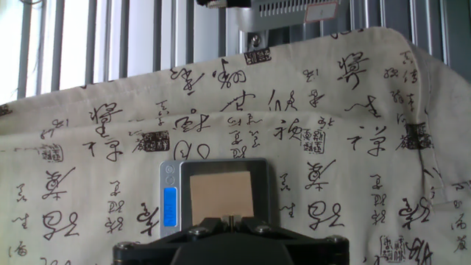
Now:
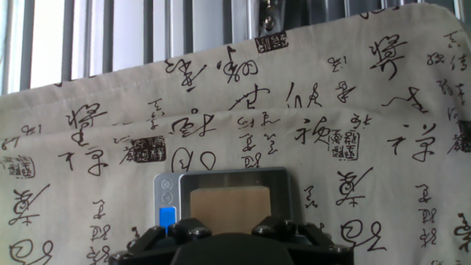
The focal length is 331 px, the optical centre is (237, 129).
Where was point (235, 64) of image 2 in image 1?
[227, 73]
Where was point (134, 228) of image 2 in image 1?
[143, 204]
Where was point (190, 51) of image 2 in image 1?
[191, 61]
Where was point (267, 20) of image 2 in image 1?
[254, 39]
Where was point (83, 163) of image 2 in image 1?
[103, 151]
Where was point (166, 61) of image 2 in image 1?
[171, 69]
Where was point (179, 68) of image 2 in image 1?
[182, 76]
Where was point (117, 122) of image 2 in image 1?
[131, 119]
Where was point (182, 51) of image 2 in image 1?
[184, 62]
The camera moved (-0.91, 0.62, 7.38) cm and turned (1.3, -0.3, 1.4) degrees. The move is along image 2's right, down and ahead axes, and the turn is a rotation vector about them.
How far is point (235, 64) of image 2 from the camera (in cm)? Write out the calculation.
Same point in image 1: (227, 73)
Lens distortion: small
Without the rotation = (227, 73) rotated by (-1.3, 0.3, -1.4) degrees = (227, 81)
Disparity in y = 81 - 64 = 17 px
Pixels from centre = 81 - 129 = -48 px
Depth = (focal length × move down - pixels from centre × move ahead) / disparity = (331 × 0.62 - (-48) × 7.38) / 17 = (205.22 - (-354.24)) / 17 = 559.46 / 17 = 32.9 cm
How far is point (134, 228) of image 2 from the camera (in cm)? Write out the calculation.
Same point in image 1: (143, 204)
Lens distortion: small
Without the rotation = (143, 204) rotated by (-1.3, 0.3, -1.4) degrees = (146, 214)
Disparity in y = 214 - 228 = -14 px
Pixels from centre = 214 - 129 = 85 px
Depth = (focal length × move down - pixels from centre × move ahead) / disparity = (331 × 0.62 - 85 × 7.38) / (-14) = (205.22 - 627.3) / (-14) = -422.08 / (-14) = 30.1 cm
